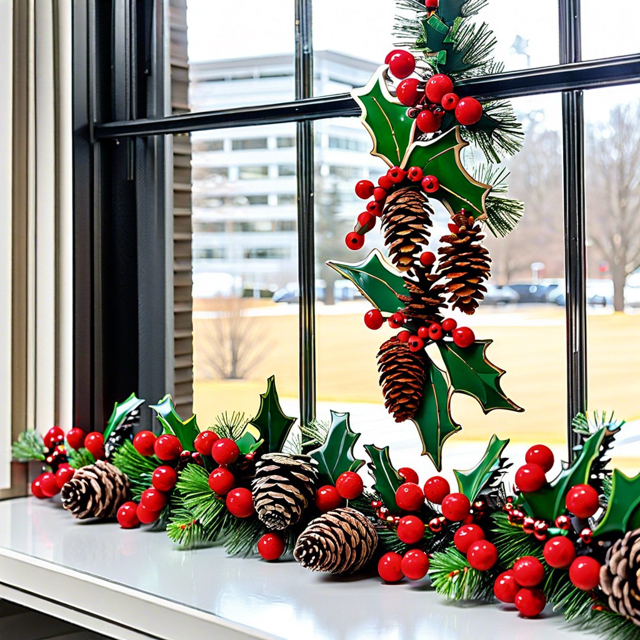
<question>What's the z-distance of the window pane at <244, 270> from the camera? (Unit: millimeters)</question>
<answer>1180 millimeters</answer>
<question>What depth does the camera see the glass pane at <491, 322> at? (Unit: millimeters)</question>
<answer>1051 millimeters</answer>
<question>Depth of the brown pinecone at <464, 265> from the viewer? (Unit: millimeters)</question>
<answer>969 millimeters</answer>
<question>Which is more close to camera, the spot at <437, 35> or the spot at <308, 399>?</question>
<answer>the spot at <437, 35></answer>
